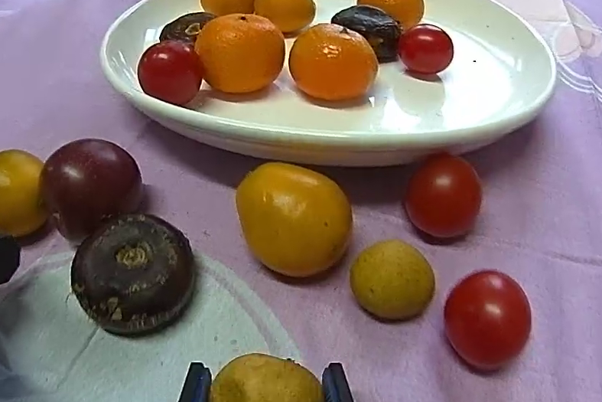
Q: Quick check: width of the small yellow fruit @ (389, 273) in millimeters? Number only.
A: 28
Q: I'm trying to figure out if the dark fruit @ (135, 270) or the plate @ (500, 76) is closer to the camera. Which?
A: dark fruit
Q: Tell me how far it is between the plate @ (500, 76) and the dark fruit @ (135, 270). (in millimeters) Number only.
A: 229
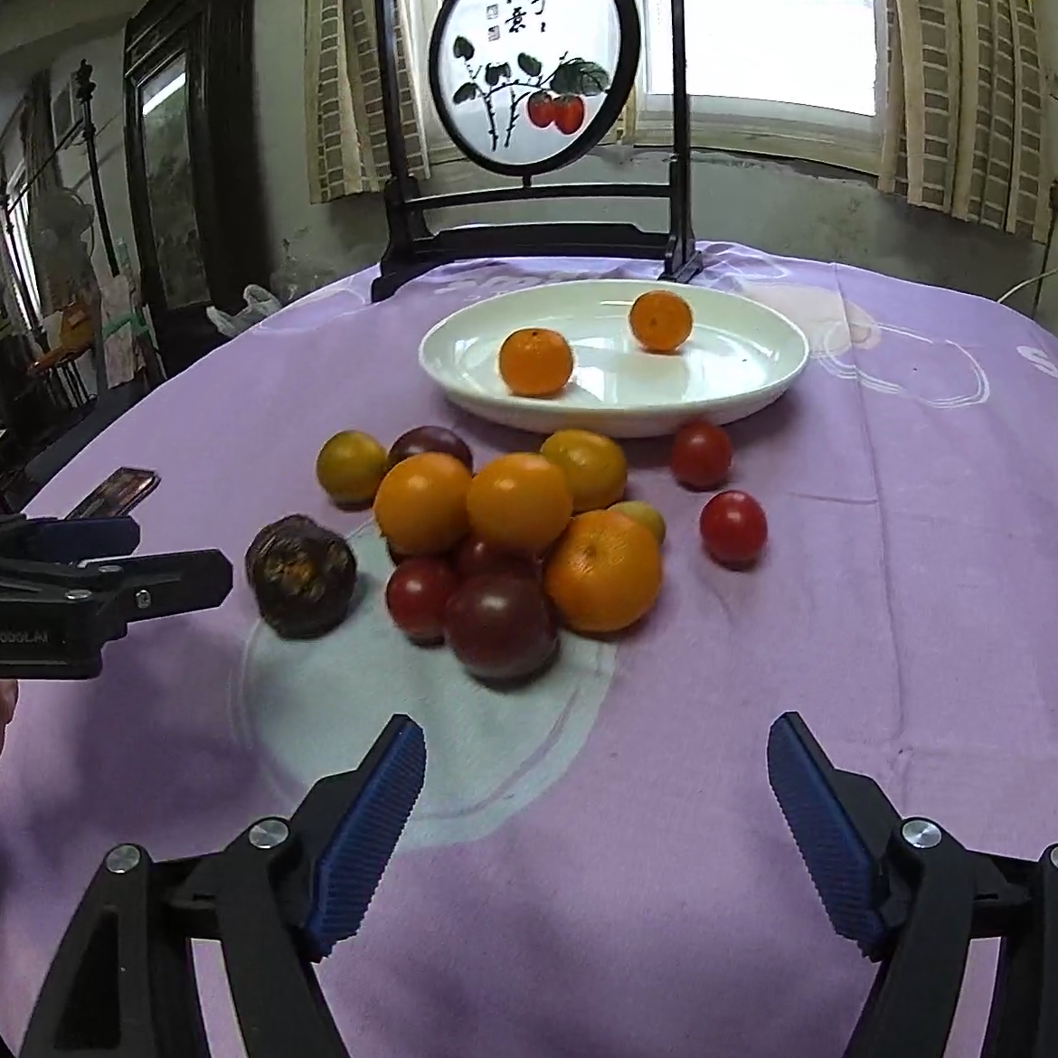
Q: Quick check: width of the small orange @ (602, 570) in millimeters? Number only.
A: 39
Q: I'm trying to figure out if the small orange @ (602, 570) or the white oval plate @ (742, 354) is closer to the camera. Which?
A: small orange
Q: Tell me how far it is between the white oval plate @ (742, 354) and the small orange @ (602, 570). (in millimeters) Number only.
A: 261
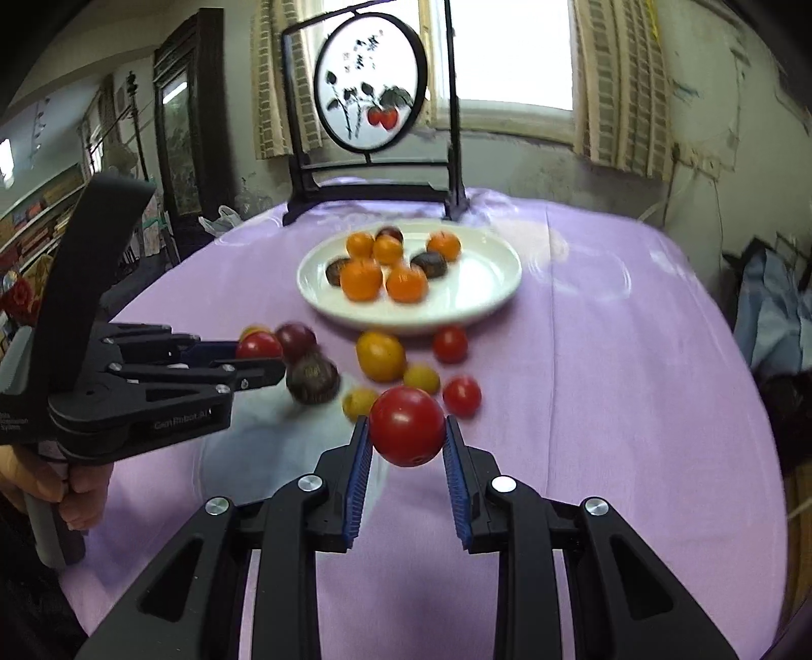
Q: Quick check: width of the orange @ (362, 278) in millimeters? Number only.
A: 45
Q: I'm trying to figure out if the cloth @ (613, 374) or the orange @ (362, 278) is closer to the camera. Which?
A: cloth
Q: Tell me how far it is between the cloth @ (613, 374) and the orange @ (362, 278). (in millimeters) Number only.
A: 261
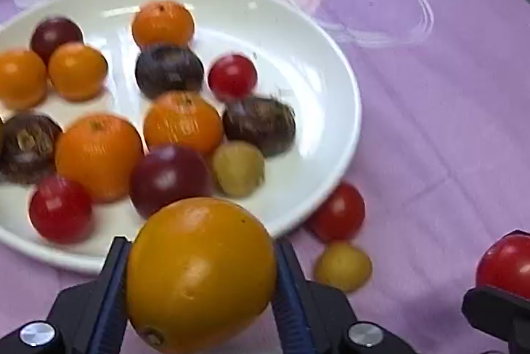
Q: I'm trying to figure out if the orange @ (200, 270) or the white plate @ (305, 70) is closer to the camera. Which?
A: orange
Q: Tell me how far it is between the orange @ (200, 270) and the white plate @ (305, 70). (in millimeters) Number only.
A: 228
